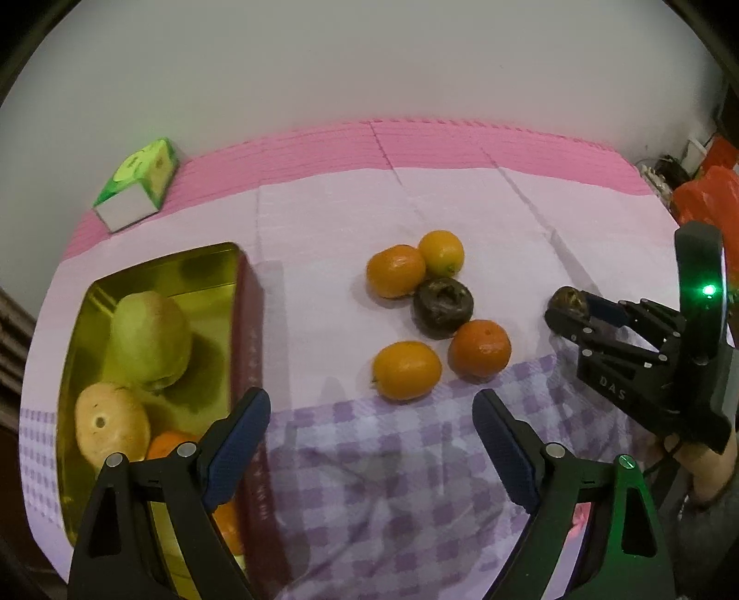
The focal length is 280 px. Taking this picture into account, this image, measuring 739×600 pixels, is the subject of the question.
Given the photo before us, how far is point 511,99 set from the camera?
340mm

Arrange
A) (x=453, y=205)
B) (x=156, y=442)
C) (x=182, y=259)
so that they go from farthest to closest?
(x=453, y=205), (x=182, y=259), (x=156, y=442)

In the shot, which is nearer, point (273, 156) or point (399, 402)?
point (399, 402)

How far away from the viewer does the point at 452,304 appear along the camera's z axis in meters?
0.181

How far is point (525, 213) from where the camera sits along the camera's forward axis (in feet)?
0.869

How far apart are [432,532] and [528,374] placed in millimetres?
127

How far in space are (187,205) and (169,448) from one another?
28.6 centimetres

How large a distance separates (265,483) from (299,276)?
0.506 ft

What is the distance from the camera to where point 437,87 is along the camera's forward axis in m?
0.327

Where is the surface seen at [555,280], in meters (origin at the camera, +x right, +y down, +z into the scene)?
(0.172, -0.030, 0.222)

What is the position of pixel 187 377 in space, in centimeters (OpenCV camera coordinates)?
(-13.6, 4.9, 17.5)

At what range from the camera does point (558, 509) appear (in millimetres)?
45

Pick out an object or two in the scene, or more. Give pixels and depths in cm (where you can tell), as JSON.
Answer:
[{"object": "cloth", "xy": [370, 485], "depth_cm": 14.5}, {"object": "oranges", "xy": [407, 376], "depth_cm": 15.2}, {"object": "tin", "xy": [153, 263], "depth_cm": 17.2}, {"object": "green box", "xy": [139, 185]}]

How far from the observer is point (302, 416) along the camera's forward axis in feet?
0.545

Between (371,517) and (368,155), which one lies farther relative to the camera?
(368,155)

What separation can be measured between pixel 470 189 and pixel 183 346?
0.313 meters

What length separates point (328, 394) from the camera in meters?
0.174

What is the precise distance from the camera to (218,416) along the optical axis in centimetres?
16.3
